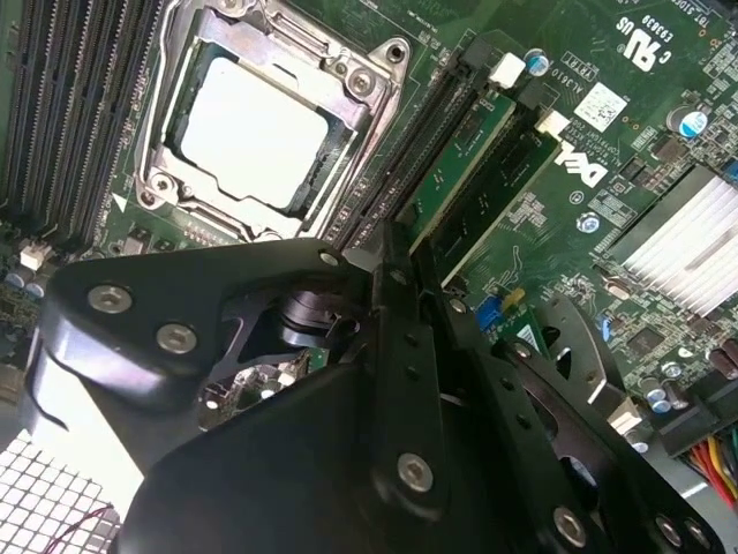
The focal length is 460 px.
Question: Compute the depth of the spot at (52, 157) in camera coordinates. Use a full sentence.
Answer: From the look of it, the spot at (52, 157) is 17.2 cm from the camera.

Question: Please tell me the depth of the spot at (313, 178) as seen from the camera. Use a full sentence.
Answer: The camera sees the spot at (313, 178) at a depth of 16.5 cm.

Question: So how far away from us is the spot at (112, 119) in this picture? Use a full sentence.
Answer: Measured from the camera, the spot at (112, 119) is 16.2 cm away.

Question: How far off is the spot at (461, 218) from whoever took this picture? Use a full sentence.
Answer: From the look of it, the spot at (461, 218) is 16.2 cm from the camera.

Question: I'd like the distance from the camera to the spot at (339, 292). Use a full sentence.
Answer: Seen from the camera, the spot at (339, 292) lies at a depth of 11.8 cm.

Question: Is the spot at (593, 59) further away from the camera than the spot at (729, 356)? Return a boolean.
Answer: false

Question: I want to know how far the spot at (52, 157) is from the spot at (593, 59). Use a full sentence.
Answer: The distance from the spot at (52, 157) to the spot at (593, 59) is 19.5 cm.

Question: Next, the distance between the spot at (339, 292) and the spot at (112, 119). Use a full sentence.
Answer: The 3D distance between the spot at (339, 292) and the spot at (112, 119) comes to 11.3 cm.

